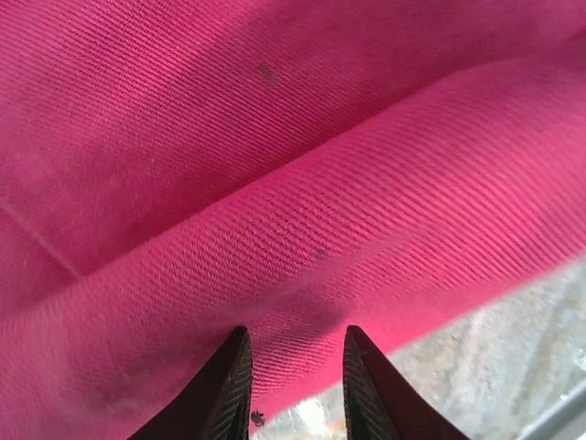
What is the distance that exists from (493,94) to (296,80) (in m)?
0.058

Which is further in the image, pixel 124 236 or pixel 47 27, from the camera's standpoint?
pixel 124 236

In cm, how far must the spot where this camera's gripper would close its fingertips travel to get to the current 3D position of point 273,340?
1.1

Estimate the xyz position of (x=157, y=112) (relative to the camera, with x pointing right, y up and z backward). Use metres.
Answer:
(-0.042, 0.035, -0.111)

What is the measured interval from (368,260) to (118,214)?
8.2cm

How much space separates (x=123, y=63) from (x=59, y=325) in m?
0.078

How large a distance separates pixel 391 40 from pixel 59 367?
14.4cm

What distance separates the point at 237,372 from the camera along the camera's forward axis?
74 mm

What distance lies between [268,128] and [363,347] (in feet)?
0.246

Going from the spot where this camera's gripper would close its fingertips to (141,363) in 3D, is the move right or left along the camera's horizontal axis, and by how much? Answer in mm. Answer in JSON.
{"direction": "left", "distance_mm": 44}

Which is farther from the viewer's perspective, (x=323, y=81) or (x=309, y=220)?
(x=323, y=81)

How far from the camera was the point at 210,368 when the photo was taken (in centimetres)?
7.1

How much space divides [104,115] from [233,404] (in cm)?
9.1

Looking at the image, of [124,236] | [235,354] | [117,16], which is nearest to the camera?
[235,354]

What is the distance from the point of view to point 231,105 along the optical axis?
4.52 inches

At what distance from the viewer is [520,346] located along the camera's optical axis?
19.6 cm

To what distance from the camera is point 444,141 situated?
3.64 inches

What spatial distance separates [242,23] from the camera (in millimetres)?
107

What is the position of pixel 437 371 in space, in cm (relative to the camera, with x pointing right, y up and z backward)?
(7.6, -7.8, -18.7)

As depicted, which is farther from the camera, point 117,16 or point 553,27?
point 553,27

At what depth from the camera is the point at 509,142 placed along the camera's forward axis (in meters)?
0.090

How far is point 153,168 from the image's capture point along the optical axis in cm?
11.6

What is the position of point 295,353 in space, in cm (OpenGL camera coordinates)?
(0.1, -3.8, -10.6)

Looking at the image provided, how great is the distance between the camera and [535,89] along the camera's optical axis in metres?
0.093

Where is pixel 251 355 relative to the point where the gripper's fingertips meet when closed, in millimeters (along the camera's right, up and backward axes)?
(-12, -1, 2)

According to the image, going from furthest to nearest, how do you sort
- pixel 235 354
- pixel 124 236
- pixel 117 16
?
pixel 124 236, pixel 117 16, pixel 235 354

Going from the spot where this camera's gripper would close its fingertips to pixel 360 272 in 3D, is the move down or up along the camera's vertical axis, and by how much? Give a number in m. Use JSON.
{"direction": "up", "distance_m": 0.020}
